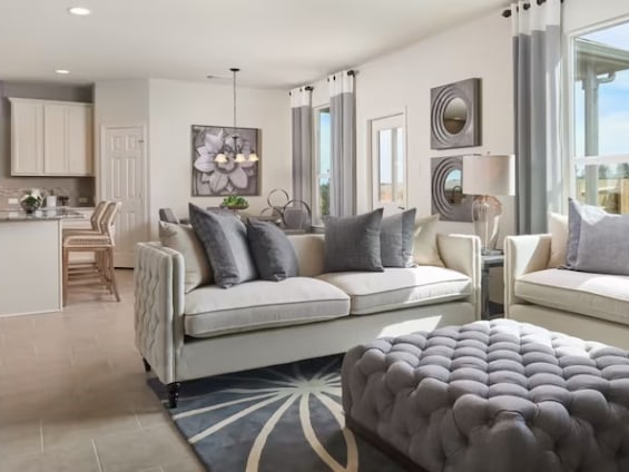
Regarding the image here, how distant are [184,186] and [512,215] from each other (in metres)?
4.92

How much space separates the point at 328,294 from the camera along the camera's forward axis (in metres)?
3.29

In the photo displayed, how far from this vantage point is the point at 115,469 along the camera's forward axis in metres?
2.20

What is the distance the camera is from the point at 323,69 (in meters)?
7.45

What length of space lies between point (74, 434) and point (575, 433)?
204 cm

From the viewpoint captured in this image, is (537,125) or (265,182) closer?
(537,125)

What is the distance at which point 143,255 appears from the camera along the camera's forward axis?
327cm

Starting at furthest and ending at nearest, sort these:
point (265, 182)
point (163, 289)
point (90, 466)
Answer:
point (265, 182), point (163, 289), point (90, 466)

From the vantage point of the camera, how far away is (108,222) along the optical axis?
18.7 ft

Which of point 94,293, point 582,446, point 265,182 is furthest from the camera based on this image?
point 265,182

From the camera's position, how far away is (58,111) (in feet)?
26.6

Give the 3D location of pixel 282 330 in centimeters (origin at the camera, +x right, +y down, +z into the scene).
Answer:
(-18, 52, 315)

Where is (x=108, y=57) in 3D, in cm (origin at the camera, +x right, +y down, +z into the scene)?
(-242, -210, 665)

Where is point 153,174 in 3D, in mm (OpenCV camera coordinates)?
(-2278, -872, 7981)

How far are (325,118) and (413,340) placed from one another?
626 cm

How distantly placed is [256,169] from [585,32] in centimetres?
535

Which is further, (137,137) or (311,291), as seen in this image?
(137,137)

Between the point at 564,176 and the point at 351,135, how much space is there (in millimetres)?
3191

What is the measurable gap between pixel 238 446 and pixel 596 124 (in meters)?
3.70

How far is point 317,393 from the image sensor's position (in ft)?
9.87

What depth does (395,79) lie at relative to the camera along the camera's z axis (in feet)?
21.3

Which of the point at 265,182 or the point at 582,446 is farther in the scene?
the point at 265,182

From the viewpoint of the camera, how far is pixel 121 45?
6111 mm
